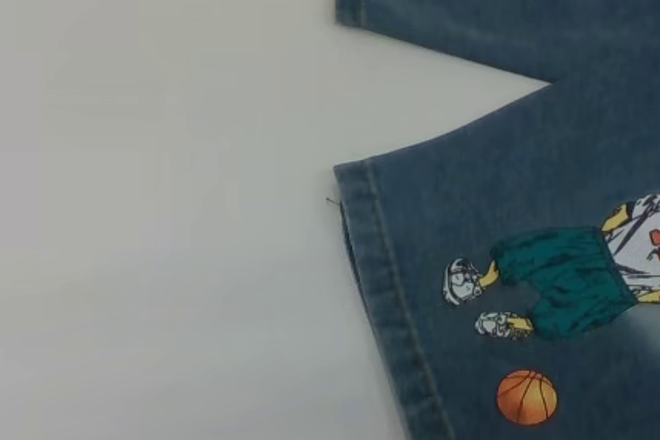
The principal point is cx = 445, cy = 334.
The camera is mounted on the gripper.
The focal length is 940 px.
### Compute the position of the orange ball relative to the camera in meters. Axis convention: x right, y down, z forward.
0.036, 0.028, 0.425

